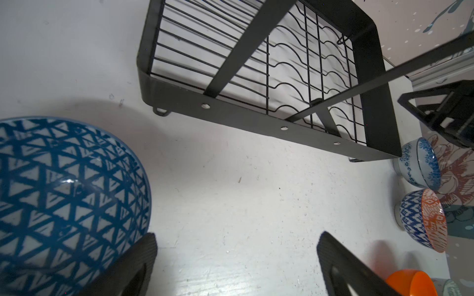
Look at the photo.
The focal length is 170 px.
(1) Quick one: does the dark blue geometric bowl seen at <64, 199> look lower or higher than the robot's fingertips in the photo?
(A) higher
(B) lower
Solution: (A)
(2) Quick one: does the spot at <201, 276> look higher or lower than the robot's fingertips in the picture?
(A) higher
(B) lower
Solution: (B)
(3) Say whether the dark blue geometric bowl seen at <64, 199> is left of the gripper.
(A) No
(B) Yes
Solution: (B)
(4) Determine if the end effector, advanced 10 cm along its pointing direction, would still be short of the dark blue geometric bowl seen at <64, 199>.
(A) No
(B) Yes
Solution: (A)
